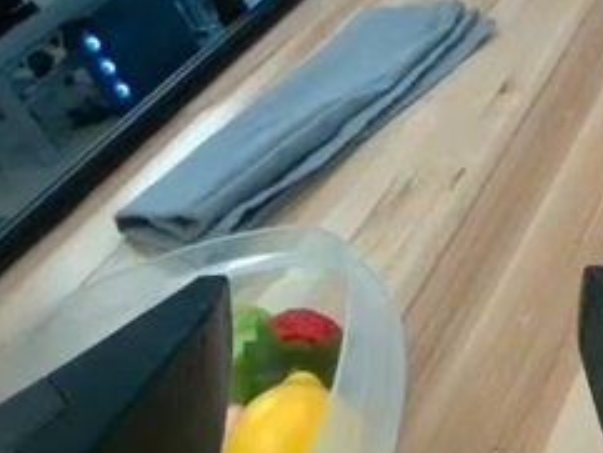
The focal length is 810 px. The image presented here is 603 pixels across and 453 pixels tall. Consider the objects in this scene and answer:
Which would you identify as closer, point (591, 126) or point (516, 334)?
point (516, 334)

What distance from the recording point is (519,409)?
0.261 m

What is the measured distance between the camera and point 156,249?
0.475m

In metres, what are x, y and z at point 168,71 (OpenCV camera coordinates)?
(-0.581, -0.686, 3.547)

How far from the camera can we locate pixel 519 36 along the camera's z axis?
474 mm

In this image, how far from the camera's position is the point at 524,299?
298 millimetres

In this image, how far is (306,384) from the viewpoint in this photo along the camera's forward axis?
0.248 meters

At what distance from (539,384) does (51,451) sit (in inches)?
8.88

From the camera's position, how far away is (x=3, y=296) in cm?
52.1

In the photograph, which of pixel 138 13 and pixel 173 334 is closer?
pixel 173 334

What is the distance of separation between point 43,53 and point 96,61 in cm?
29.0

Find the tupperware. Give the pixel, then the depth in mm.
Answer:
(316, 364), 270 mm

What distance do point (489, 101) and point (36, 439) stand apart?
15.41 inches

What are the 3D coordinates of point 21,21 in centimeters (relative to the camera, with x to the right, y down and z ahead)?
(-120.7, -88.7, 346.7)

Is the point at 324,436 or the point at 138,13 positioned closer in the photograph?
the point at 324,436

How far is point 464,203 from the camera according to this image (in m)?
0.363

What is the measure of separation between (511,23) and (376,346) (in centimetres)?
31.3

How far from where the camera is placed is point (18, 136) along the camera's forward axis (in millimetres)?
3493
